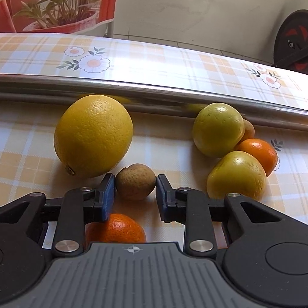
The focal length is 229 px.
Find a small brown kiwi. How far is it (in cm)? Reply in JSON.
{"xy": [136, 183], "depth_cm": 14.6}
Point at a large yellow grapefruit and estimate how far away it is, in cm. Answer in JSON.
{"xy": [94, 136], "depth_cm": 14.3}
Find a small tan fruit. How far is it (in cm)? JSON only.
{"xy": [248, 129], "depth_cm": 19.9}
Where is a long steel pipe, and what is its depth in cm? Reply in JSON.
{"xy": [17, 88], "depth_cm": 20.0}
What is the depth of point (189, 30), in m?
1.261
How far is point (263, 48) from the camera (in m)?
1.288
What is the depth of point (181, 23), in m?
1.232
